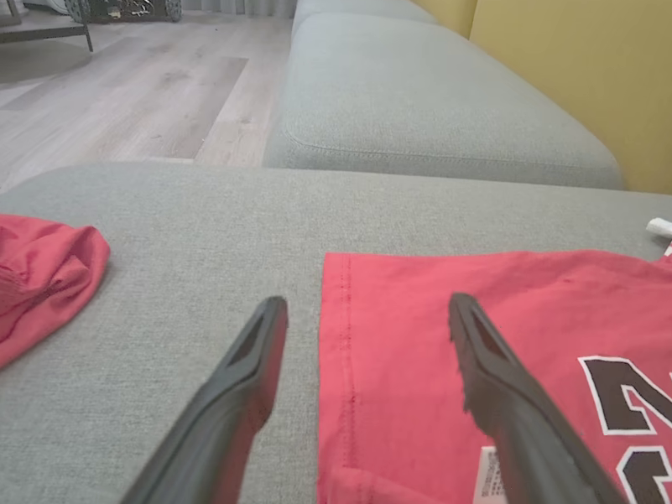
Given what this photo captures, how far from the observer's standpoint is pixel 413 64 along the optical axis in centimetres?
84.3

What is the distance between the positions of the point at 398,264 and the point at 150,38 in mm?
2689

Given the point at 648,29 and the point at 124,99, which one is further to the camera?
the point at 124,99

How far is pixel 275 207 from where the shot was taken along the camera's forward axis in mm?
351

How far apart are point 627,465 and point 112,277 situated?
307 millimetres

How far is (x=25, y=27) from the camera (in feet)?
7.86

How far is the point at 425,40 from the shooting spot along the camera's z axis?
1082 mm

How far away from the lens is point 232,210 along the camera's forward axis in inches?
13.49

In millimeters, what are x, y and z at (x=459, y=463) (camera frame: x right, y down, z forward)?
(56, 96, 177)

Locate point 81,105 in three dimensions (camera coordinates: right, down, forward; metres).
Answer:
(-0.898, -0.520, 1.517)

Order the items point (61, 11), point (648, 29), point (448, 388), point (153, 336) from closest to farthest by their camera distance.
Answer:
1. point (448, 388)
2. point (153, 336)
3. point (648, 29)
4. point (61, 11)

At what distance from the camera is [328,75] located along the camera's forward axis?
76.4 centimetres

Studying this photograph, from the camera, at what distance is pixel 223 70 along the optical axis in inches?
79.19

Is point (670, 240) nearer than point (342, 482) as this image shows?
No

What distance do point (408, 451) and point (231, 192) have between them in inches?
10.72

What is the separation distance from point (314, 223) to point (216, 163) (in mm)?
995

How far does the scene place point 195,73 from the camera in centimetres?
192.4

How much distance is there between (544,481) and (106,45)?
268.8 centimetres

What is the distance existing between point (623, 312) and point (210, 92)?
5.849ft

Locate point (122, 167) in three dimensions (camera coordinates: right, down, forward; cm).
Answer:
(-20.9, -8.3, 41.7)

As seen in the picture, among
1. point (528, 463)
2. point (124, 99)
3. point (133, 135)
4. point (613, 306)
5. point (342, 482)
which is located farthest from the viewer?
point (124, 99)

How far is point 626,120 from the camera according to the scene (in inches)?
26.01

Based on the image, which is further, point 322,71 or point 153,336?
point 322,71
